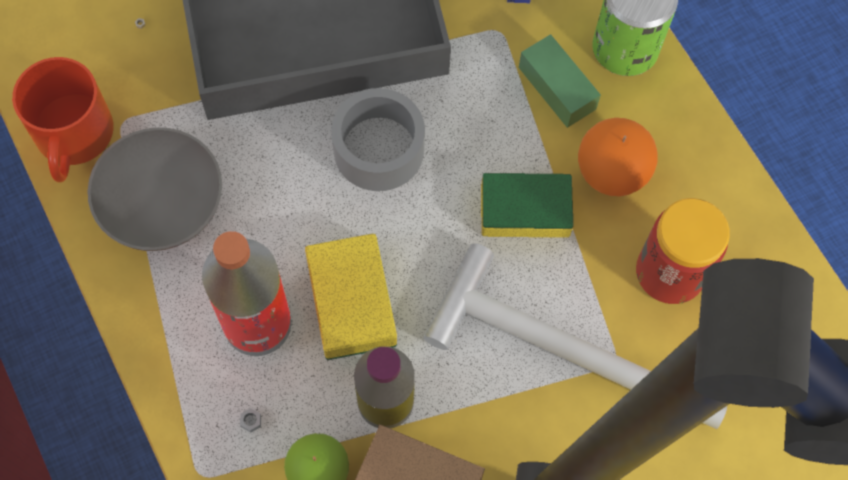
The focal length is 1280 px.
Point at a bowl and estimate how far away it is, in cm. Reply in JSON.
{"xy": [155, 189], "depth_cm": 133.6}
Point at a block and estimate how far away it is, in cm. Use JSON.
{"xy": [559, 80], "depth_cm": 135.7}
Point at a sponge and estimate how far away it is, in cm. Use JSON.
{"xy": [350, 296], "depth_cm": 126.4}
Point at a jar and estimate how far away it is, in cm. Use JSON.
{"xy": [682, 250], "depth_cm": 119.7}
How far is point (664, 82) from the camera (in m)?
1.397
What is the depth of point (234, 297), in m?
1.127
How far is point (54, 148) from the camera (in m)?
1.280
